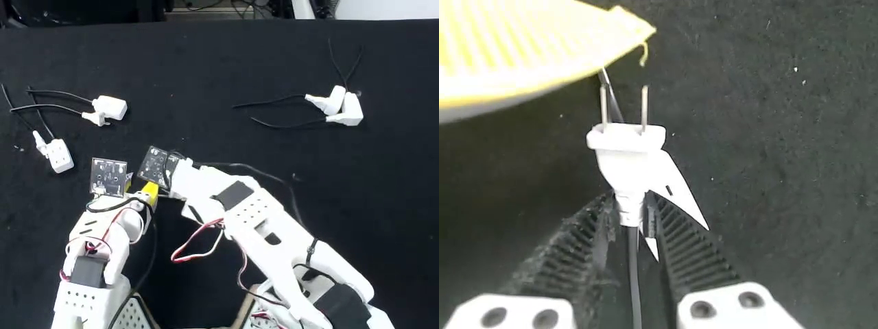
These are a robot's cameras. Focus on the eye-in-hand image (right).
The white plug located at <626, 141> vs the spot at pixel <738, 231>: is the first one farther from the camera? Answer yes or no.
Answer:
No.
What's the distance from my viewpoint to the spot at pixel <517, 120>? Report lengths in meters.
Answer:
Estimated at 0.146 m.
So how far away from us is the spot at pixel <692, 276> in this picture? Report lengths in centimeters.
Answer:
8.5 cm or so.
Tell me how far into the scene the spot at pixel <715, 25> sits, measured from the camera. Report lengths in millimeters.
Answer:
161 mm, roughly.
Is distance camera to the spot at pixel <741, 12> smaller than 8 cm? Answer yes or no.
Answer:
No.
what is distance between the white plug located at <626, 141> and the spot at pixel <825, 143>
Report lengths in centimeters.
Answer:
I get 13.4 cm.
